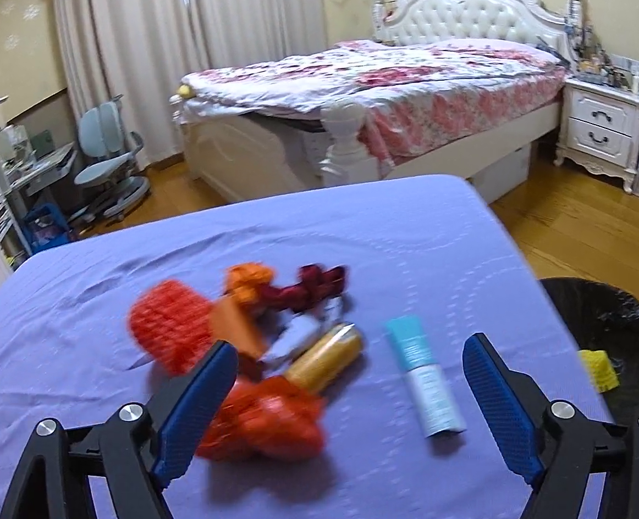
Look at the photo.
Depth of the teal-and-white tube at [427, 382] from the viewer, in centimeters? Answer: Around 16.9 centimeters.
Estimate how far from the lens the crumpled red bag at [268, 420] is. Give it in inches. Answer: Around 5.5 inches.
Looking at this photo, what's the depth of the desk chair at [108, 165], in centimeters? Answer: Around 189.6 centimeters.
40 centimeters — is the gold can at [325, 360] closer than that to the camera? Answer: Yep.
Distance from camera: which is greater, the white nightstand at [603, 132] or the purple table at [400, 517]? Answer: The white nightstand.
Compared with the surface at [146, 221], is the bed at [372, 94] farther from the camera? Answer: Nope.
